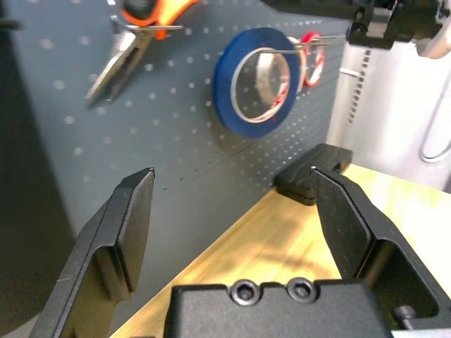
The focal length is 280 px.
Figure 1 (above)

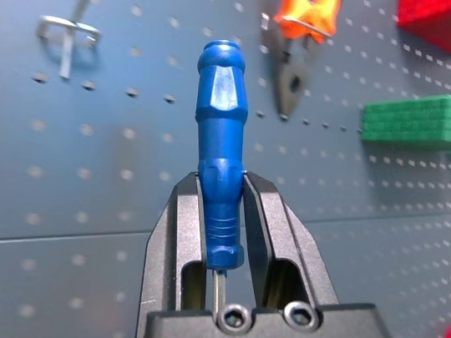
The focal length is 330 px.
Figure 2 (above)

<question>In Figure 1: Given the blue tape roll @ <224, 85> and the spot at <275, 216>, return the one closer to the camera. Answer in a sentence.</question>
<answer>The nearer to the camera, of the blue tape roll @ <224, 85> and the spot at <275, 216>, is the blue tape roll @ <224, 85>.</answer>
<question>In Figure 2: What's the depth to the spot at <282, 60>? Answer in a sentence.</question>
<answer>The spot at <282, 60> has a depth from the camera of 269 millimeters.</answer>
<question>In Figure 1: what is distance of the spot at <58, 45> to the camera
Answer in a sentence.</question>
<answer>The picture puts the spot at <58, 45> at a depth of 171 millimeters.</answer>
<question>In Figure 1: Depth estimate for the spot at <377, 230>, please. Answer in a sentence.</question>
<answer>The spot at <377, 230> is at a depth of 84 millimeters.</answer>
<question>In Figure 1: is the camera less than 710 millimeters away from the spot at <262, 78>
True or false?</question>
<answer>true</answer>
